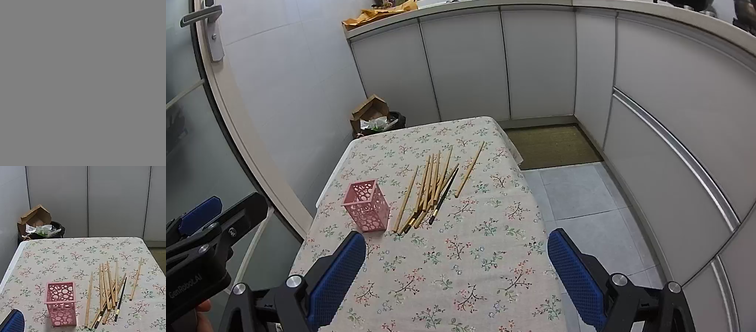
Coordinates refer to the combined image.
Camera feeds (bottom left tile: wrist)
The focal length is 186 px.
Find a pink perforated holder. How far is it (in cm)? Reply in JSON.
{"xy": [60, 304], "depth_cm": 43.3}
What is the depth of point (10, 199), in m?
0.87
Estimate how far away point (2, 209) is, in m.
0.79
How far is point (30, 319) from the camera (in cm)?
48.7
